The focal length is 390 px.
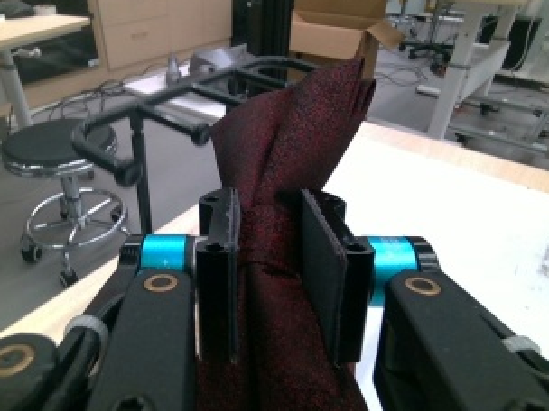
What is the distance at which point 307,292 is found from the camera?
0.313 ft

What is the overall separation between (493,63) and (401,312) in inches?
99.90

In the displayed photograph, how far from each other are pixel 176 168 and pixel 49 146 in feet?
2.63

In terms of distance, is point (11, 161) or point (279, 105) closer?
point (279, 105)

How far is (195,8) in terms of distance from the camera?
2979 mm

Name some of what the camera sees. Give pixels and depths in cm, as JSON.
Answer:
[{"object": "dark red woven fabric necktie", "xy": [291, 168], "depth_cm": 11.7}]

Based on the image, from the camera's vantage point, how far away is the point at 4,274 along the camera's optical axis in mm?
1147

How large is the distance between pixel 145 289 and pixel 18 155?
1.10 m

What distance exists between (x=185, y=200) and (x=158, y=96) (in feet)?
4.59

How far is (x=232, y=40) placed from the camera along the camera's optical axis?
11.360 feet

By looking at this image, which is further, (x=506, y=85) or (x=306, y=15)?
(x=506, y=85)

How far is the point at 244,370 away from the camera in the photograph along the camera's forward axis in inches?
3.36

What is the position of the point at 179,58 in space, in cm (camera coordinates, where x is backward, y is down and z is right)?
(-302.8, -116.6, -75.2)

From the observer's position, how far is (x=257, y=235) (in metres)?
0.10

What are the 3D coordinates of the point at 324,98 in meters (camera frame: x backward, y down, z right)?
(-0.122, -0.033, 0.015)

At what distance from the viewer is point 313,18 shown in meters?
2.11

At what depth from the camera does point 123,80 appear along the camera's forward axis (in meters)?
2.64
